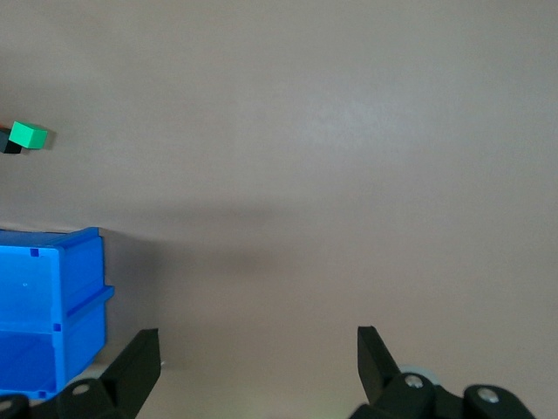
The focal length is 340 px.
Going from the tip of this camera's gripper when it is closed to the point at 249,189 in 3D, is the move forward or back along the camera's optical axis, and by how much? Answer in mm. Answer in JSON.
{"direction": "forward", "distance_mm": 448}

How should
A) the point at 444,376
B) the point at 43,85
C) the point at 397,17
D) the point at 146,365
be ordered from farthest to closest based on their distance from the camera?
the point at 444,376 > the point at 43,85 > the point at 397,17 > the point at 146,365

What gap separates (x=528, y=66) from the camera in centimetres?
55.2

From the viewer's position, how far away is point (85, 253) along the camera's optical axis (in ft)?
1.91

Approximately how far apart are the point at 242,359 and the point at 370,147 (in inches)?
18.56

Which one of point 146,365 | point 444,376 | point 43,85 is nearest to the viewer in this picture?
point 146,365

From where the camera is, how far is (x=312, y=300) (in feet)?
2.09

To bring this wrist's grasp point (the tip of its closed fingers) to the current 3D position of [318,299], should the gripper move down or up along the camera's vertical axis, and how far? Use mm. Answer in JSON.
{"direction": "down", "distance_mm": 108}

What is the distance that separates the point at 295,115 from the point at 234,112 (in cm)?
10.7

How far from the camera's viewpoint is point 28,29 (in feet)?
1.94

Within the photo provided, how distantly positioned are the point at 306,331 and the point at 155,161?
0.43m

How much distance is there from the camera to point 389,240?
24.06 inches

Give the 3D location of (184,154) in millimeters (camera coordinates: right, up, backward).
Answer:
(-175, 101, -609)

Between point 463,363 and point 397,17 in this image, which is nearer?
point 397,17

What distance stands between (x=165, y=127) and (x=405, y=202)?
45.1 centimetres

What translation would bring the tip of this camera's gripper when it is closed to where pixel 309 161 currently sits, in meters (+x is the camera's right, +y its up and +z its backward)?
(0.062, 0.146, -0.434)

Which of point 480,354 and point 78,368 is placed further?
point 480,354

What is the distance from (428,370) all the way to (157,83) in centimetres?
73.4

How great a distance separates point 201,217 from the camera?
626 millimetres

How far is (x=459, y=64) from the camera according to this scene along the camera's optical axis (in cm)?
55.8

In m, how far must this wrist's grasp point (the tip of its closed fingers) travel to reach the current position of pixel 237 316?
0.51

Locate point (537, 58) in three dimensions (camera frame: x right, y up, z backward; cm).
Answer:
(42.1, 25.1, -54.9)

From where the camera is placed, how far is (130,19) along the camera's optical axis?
22.79 inches

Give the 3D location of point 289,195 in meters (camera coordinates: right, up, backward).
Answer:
(0.016, 0.027, -0.610)

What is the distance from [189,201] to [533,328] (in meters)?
0.68

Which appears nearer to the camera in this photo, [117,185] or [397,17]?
[397,17]

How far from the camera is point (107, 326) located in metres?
0.67
